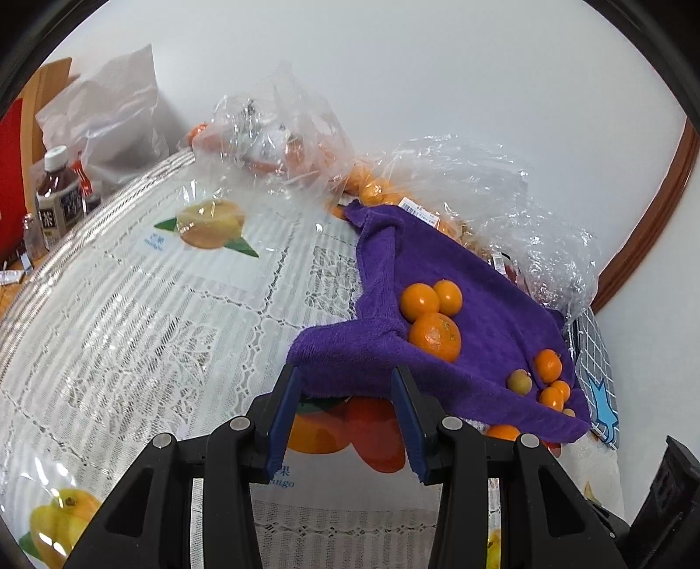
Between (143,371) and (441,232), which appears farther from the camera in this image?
(441,232)

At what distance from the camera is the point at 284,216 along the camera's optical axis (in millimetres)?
246

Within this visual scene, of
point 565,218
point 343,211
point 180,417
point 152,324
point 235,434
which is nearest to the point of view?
point 235,434

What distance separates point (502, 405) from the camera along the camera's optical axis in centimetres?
16.8

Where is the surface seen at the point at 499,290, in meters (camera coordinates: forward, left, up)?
(0.335, -0.217, 0.018)

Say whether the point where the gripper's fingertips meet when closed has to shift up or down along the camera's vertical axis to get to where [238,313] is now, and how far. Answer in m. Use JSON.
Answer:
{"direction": "up", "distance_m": 0.029}

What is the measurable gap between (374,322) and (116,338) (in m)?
0.146

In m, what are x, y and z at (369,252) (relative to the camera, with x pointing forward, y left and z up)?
(0.227, -0.020, 0.043)

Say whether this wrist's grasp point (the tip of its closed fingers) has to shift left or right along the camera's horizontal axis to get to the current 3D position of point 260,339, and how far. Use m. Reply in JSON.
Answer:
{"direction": "left", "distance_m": 0.050}

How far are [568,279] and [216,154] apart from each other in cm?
53.0

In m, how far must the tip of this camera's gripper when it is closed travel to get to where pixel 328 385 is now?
0.018

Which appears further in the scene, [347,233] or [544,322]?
[544,322]

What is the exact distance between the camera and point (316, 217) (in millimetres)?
270

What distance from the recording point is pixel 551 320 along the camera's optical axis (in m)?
0.342

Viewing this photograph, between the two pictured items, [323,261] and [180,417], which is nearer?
[180,417]

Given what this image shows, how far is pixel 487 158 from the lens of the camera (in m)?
0.315

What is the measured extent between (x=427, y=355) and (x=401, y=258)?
0.155 m

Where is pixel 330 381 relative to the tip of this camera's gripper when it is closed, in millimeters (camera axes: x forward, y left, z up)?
(12, 8, -8)

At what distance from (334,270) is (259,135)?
16.7cm

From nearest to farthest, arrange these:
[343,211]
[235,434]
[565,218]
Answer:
[235,434]
[343,211]
[565,218]

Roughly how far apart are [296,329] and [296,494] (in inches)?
3.89

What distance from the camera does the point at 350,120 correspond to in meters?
0.348

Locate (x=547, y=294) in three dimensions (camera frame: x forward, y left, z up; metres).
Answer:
(0.381, -0.359, 0.015)

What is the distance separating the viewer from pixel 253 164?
22.9cm

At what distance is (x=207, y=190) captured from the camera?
18.2 cm

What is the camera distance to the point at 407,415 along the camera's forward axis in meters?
0.087

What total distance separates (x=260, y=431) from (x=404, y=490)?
10.4 cm
